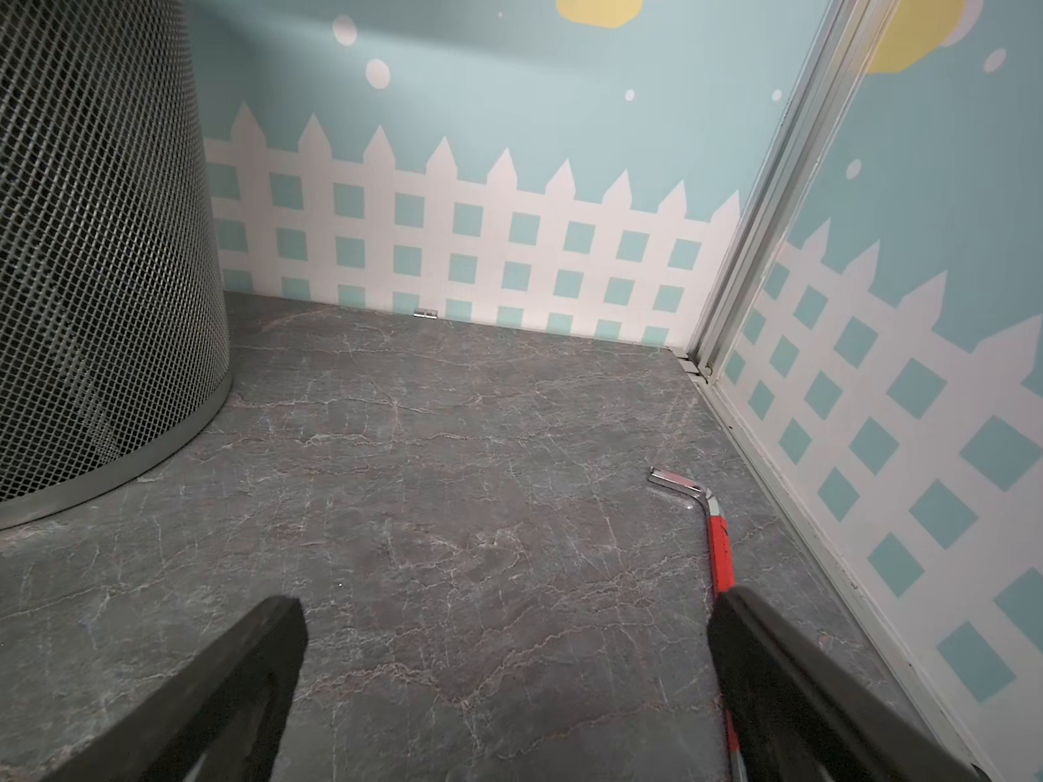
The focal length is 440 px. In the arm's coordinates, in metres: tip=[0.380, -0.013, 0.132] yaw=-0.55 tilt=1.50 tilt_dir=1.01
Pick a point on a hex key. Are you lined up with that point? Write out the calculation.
Hex key: pixel (714, 528)
Going straight down, the gripper lands: below the image
Offset right in the image ~ 0.152 m
Offset up in the image ~ 0.146 m
Image right, in the arm's axes = (cos(yaw), sin(yaw)) = (cos(-0.55), sin(-0.55)) = (0.853, -0.523)
Image up, in the arm's axes = (-sin(yaw), cos(yaw)) = (0.523, 0.853)
Move = offset right * image right + offset up * image up = 0.152 * (0.853, -0.523) + 0.146 * (0.523, 0.853) = (0.206, 0.045) m
Goal = tip + move = (0.380, -0.013) + (0.206, 0.045) = (0.586, 0.032) m
Length of the move = sqrt(0.206**2 + 0.045**2) = 0.211 m
Lined up (within 0.02 m)? 0.211 >= 0.02, so no
